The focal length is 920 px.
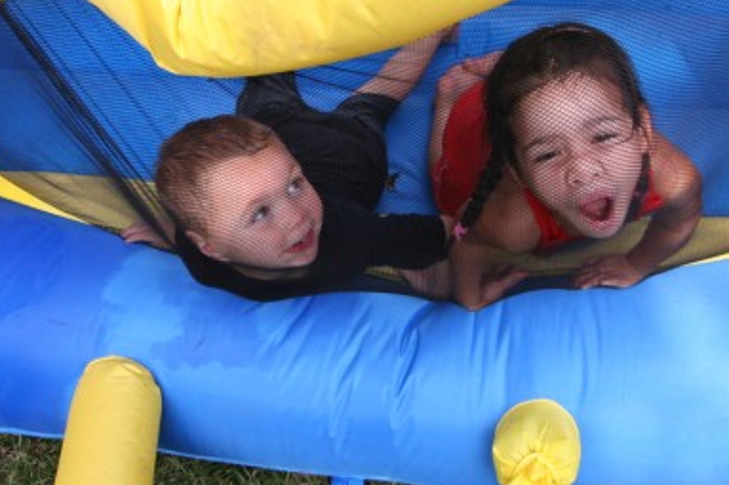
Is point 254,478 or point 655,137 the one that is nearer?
point 655,137

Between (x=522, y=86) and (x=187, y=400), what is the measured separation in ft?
2.22

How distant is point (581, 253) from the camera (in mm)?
1390

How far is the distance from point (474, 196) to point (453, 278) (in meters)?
0.13

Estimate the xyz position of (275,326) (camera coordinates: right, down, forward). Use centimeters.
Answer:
(-13, 13, 142)

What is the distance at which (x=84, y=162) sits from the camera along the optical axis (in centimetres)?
156

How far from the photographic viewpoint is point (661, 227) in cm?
134

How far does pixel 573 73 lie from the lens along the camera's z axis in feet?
3.92

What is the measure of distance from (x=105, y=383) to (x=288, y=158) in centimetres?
42

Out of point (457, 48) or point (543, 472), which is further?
point (457, 48)

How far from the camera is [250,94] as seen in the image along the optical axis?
4.90 feet

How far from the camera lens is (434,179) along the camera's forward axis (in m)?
1.56

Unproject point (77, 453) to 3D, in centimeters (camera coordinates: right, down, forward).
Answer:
(-39, 28, 129)

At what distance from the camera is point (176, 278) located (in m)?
1.47

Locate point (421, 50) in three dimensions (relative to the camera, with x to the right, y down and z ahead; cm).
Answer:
(9, -31, 145)

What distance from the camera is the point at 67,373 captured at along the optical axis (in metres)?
1.43

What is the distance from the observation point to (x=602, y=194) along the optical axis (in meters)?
1.28

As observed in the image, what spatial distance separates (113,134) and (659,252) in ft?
2.80

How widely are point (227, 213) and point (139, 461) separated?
36 cm

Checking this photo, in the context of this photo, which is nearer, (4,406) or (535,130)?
(535,130)

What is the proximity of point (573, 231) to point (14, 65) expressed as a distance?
0.98m
